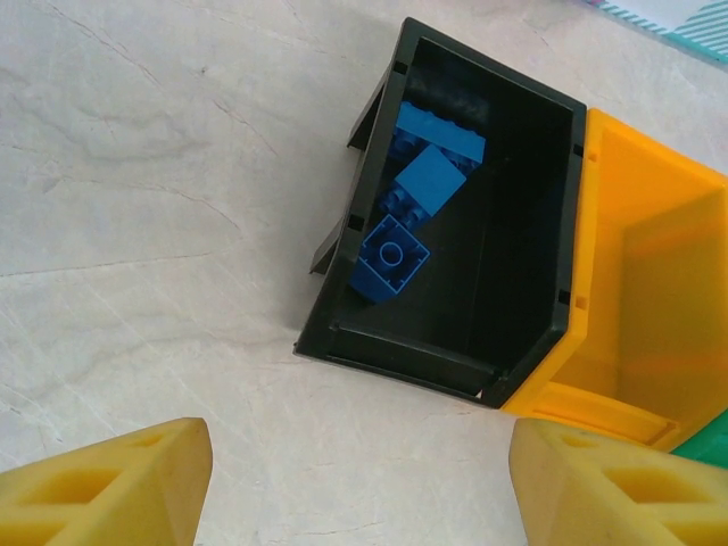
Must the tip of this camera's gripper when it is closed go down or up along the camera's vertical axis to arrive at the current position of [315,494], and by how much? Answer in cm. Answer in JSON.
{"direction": "down", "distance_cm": 8.3}

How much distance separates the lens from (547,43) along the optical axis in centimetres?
38.1

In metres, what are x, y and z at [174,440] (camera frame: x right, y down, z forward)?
(-0.032, 0.029, 0.078)

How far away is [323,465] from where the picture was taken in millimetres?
244

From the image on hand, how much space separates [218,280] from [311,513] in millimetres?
135

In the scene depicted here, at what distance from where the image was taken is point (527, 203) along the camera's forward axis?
0.272 m

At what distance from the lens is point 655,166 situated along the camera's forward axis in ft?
0.922

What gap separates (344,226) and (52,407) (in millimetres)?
165

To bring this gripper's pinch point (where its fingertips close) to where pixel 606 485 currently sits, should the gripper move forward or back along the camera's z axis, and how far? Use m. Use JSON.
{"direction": "back", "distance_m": 0.029}

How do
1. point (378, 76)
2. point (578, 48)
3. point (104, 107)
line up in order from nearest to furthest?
point (104, 107), point (378, 76), point (578, 48)

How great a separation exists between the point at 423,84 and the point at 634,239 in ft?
0.682

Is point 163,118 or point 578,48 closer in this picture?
point 163,118

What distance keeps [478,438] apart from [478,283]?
0.321ft

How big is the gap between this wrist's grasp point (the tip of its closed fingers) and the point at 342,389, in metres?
0.167

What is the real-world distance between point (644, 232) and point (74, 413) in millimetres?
385

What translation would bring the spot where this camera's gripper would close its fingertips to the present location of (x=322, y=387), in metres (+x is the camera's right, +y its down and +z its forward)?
(-0.021, 0.029, 0.161)

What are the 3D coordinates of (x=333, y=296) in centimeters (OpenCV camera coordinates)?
(-1.1, 1.0, 20.4)

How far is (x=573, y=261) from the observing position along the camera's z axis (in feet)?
0.757

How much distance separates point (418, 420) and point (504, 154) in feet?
0.612

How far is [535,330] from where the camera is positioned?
0.226 meters

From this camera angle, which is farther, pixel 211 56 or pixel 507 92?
pixel 211 56

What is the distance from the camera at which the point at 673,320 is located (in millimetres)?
289

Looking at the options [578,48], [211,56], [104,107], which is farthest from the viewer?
[578,48]

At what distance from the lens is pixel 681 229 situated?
0.995 ft

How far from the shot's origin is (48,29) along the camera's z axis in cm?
25.4

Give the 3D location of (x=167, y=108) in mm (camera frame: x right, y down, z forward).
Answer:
(-113, -99, 265)

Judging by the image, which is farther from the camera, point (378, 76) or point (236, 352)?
point (378, 76)
